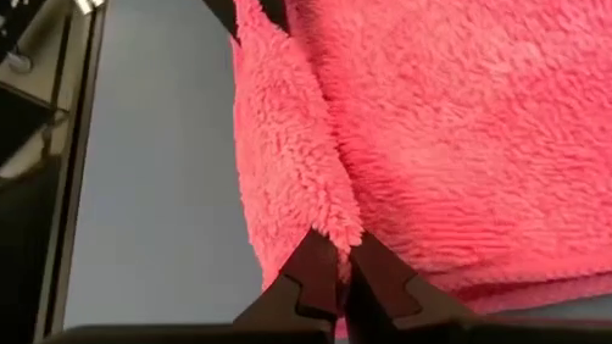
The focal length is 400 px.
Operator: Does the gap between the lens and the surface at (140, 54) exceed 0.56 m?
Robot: No
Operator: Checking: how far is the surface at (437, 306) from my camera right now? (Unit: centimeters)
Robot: 6.3 cm
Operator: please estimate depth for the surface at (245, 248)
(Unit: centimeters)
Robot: 16.0 cm
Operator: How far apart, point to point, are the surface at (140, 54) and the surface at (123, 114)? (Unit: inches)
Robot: 1.8 in
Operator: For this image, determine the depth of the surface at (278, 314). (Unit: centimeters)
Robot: 6.0 cm
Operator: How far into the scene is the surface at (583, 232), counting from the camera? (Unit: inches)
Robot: 4.4 in
